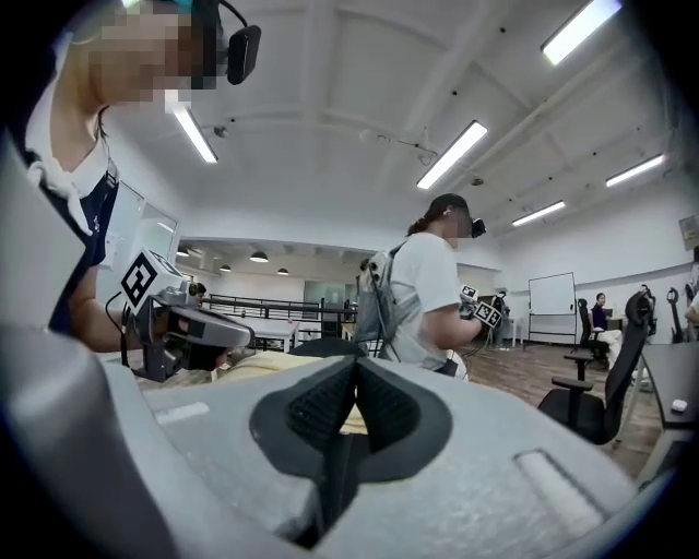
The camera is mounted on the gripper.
Is the spot at (283,162) farther from the camera than the spot at (485,257), or is it the other way around?
=> the spot at (485,257)
The spot at (288,167) closer than the spot at (410,155)? (Y/N)
=> N
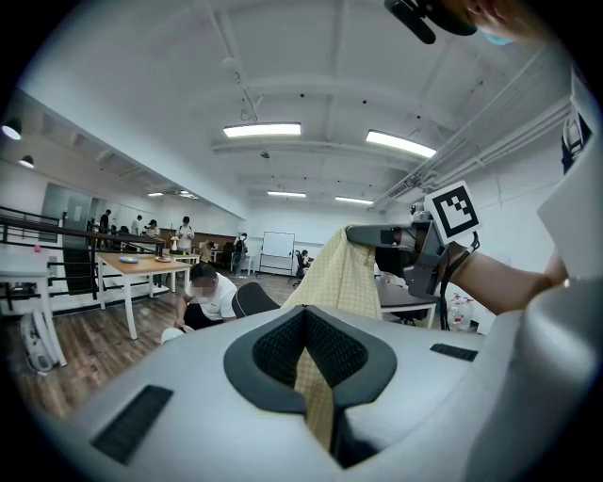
Is the spot at (365,166) farther from the camera than the spot at (260,226), or is it the other way around?
=> the spot at (260,226)
The spot at (268,214) closer than the spot at (247,142)? (Y/N)
=> N
